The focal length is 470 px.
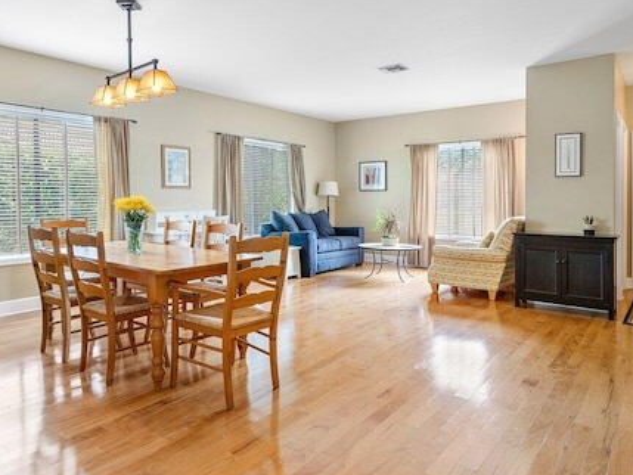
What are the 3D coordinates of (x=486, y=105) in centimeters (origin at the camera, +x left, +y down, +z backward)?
(-262, -209, -771)

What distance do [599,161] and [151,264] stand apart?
15.0 feet

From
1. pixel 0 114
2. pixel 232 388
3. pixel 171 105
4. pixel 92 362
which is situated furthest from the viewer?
pixel 171 105

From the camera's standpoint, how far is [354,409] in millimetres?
2682

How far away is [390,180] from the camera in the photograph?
8631 mm

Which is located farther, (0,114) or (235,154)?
(235,154)

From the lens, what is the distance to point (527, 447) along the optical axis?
237 centimetres

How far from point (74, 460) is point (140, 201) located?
1860 millimetres

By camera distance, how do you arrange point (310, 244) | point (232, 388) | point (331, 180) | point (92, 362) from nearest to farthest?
point (232, 388)
point (92, 362)
point (310, 244)
point (331, 180)

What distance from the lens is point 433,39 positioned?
4.49m

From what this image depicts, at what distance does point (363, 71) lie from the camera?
18.2 ft

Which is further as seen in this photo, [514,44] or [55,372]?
[514,44]

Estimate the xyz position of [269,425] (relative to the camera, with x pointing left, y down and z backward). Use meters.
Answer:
(0.25, 0.95, -2.45)

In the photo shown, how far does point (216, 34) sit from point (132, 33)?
0.75 m

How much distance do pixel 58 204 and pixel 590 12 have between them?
17.0ft

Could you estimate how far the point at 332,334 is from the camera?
412 cm

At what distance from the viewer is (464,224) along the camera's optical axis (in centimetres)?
798

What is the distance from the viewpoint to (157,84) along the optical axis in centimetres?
306

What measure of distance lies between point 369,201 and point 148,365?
20.6 feet

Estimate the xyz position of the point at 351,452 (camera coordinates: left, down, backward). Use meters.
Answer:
(-0.15, 0.97, -2.24)

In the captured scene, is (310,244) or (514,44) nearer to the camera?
(514,44)

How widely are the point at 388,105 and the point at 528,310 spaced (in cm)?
387

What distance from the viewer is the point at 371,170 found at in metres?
8.83
